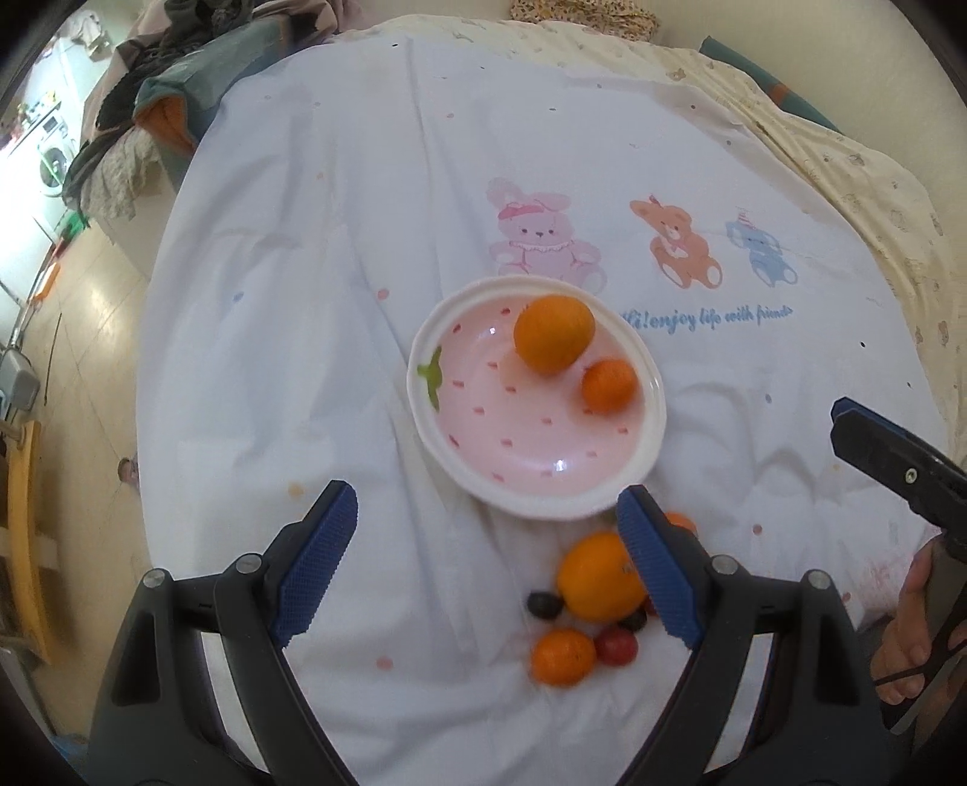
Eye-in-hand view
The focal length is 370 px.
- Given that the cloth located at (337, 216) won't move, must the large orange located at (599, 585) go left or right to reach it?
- Left.
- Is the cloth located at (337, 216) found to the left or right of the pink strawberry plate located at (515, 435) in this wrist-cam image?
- Left.
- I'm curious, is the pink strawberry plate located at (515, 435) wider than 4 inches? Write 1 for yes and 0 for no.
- 1
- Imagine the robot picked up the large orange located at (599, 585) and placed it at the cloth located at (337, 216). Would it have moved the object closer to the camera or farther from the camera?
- Farther.
